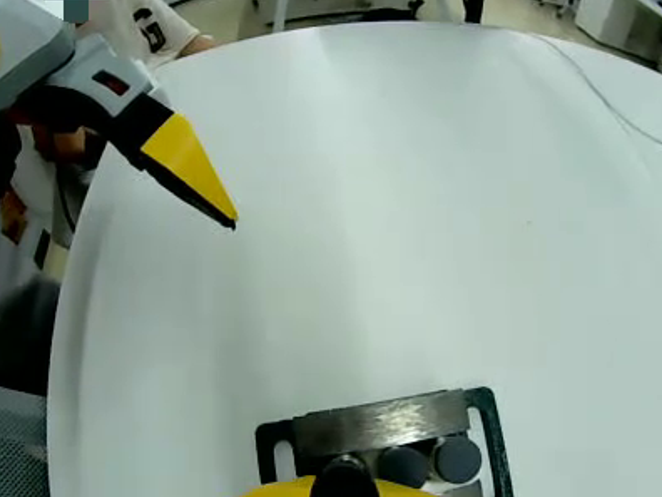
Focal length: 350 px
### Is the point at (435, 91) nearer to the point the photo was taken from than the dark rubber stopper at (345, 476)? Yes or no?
no

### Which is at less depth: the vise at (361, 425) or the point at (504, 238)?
the vise at (361, 425)

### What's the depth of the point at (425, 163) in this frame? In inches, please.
roughly 10.8 in

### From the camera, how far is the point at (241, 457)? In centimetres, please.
roughly 17.0 cm

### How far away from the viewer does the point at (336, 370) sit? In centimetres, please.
roughly 19.4 cm

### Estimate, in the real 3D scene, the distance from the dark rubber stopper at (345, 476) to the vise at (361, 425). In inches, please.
roughly 1.3 in

